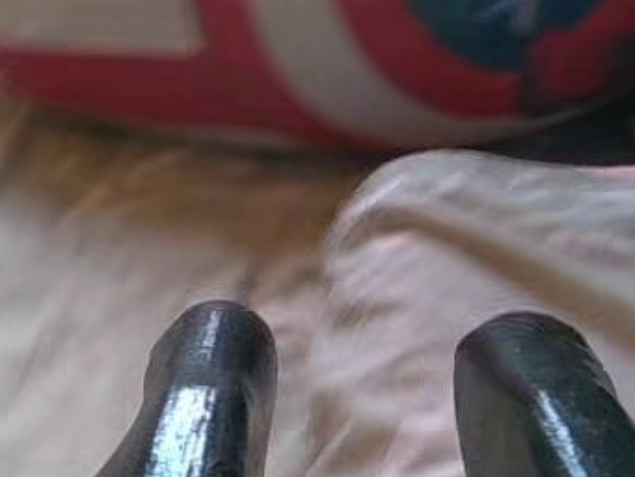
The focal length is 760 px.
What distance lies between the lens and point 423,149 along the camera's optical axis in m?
0.651

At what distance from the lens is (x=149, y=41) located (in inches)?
23.66

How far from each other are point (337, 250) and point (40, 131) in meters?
0.333

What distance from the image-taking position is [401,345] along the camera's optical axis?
37.8 centimetres

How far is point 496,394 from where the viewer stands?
85 mm

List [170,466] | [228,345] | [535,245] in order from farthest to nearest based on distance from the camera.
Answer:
1. [535,245]
2. [228,345]
3. [170,466]

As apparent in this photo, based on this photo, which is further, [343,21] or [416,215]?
[343,21]

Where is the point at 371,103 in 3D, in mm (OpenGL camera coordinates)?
(44, 105, -605)

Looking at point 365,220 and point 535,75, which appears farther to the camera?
point 535,75

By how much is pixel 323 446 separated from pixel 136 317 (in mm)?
190

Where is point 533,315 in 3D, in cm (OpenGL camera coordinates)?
(2.9, -1.0, -10.0)

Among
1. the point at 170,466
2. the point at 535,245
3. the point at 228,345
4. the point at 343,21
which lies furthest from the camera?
the point at 343,21

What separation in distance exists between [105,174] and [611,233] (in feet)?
1.340

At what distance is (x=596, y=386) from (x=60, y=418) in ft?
1.325

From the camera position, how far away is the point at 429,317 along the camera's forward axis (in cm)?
39.0

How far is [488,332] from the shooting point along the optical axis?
98 millimetres

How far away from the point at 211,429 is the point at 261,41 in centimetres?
54.6

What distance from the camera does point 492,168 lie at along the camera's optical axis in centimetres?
51.1

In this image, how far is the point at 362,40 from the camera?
0.580 meters

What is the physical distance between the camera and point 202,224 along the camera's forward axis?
1.964 feet

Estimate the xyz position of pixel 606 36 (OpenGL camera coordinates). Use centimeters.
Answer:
(22.8, 15.8, -60.5)

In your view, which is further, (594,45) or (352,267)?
(594,45)

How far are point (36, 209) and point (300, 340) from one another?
0.813ft
